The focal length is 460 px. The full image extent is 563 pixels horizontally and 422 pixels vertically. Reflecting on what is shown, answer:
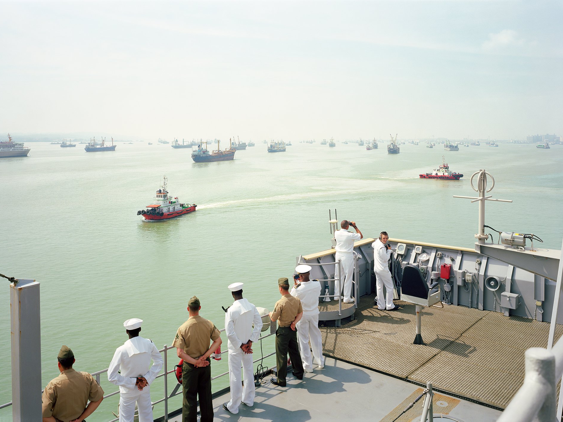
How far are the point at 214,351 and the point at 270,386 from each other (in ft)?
5.31

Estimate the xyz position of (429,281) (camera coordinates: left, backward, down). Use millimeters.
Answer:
(-3174, -9845, 1505)

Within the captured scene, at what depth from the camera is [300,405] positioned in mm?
6238

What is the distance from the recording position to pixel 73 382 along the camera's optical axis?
444 cm

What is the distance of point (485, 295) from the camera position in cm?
927

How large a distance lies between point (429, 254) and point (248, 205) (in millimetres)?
49052

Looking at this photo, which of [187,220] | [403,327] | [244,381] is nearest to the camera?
[244,381]

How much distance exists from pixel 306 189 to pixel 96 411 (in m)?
58.8

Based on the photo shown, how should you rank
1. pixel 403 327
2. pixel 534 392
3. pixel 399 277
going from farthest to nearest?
pixel 399 277 → pixel 403 327 → pixel 534 392

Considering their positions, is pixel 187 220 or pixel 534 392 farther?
pixel 187 220

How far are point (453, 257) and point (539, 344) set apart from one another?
2.44 metres

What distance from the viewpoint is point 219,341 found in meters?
5.72

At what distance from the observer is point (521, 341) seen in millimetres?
7896

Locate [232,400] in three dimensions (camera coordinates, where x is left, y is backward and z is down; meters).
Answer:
(0.65, -6.09, 2.52)

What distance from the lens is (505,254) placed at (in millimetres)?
6685

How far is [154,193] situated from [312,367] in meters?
70.3

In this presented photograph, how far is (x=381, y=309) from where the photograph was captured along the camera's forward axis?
9422 mm

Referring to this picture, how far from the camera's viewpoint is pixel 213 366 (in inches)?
629

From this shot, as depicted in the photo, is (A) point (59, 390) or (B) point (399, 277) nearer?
(A) point (59, 390)

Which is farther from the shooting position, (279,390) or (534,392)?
(279,390)

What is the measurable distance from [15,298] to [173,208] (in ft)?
171

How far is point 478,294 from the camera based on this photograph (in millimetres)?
9329

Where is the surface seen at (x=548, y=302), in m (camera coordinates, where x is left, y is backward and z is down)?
(-5.01, -8.63, 1.73)
